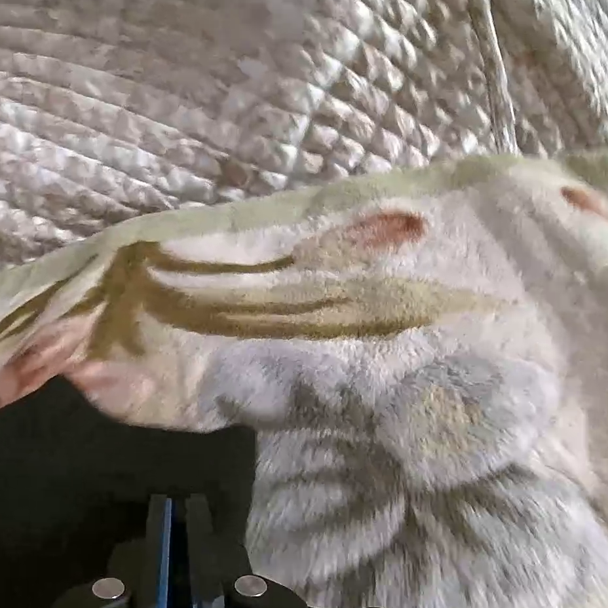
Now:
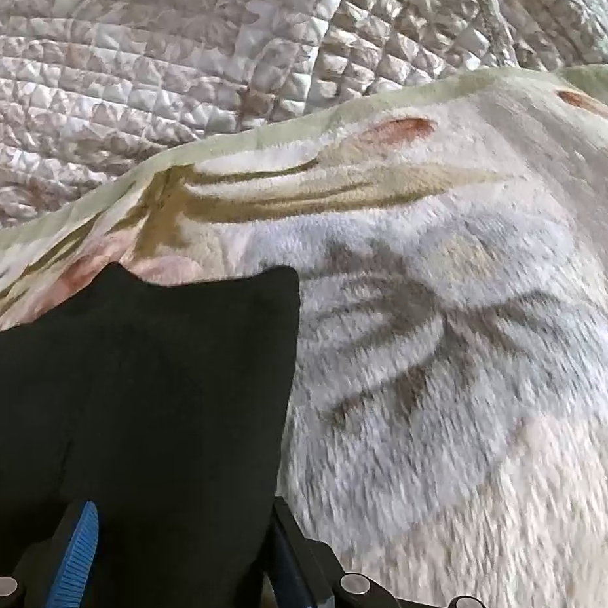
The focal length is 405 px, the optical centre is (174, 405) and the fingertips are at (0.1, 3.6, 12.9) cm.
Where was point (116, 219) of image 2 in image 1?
[72, 302]
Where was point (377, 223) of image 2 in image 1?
[351, 360]
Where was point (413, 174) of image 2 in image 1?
[397, 295]
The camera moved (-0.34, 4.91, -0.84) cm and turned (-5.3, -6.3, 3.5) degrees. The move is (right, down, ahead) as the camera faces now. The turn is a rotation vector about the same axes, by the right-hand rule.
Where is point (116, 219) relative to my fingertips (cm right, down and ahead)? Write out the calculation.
In image 1: (72, 302)
Lens distortion: too large to triangulate
Depth ~ 30.6 cm
Right of the camera ~ -4.8 cm
Down from the camera ~ -15.4 cm
From the fingertips = (right, down, depth) - fingertips = (-4.8, -15.4, 30.6) - (0.1, 3.6, 12.9) = (-4.9, -19.0, 17.7) cm
Between the fingers? no
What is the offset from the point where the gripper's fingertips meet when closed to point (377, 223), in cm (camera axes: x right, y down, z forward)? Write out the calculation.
In image 1: (351, 360)
Lens distortion: too large to triangulate
Depth ~ 16.6 cm
Right of the camera ~ 9.9 cm
Down from the camera ~ -9.0 cm
From the fingertips = (right, down, depth) - fingertips = (9.9, -9.0, 16.6) - (0.1, 3.6, 12.9) = (9.8, -12.6, 3.7) cm
Between the fingers? no
